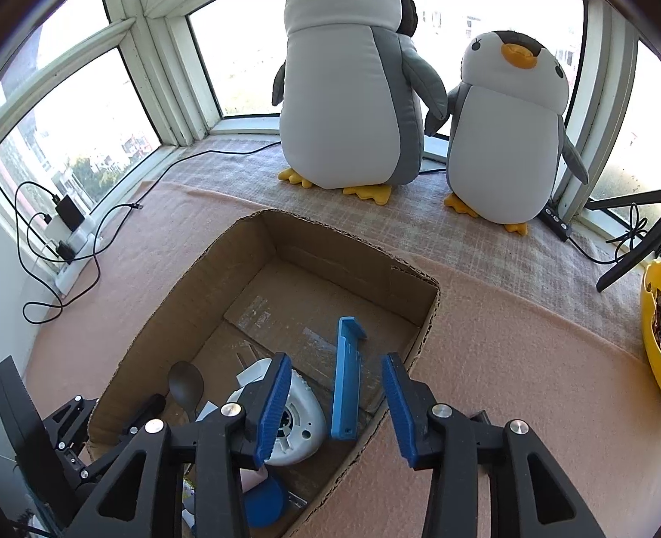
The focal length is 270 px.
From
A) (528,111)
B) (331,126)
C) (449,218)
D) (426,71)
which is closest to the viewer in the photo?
(528,111)

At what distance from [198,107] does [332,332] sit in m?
0.56

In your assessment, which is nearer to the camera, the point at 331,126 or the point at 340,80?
the point at 340,80

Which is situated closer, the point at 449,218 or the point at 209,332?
the point at 209,332

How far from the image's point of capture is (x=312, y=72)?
0.21 m

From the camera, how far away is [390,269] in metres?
0.17

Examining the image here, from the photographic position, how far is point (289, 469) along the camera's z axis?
14.7 cm

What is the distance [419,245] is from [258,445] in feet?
0.76

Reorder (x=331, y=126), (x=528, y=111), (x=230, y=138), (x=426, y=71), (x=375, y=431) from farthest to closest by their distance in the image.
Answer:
(x=230, y=138) → (x=331, y=126) → (x=426, y=71) → (x=528, y=111) → (x=375, y=431)

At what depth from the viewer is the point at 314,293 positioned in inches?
8.98

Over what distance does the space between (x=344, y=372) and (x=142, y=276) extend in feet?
0.96

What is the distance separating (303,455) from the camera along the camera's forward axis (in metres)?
0.12

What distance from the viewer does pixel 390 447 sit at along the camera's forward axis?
0.15 metres

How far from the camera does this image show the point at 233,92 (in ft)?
1.44

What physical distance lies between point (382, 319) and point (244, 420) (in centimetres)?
15.2

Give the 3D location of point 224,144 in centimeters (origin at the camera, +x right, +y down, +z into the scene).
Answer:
(-21.1, -25.1, 45.9)

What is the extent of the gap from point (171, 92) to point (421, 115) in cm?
51.4

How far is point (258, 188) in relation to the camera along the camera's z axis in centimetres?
34.4

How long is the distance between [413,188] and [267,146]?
0.26 metres

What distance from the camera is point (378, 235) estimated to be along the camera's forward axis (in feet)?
0.87

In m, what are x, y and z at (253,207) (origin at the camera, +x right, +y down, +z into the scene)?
(-0.096, -0.078, 0.317)

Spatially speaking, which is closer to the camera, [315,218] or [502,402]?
[502,402]

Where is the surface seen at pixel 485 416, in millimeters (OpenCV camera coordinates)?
(110, 101, 142)
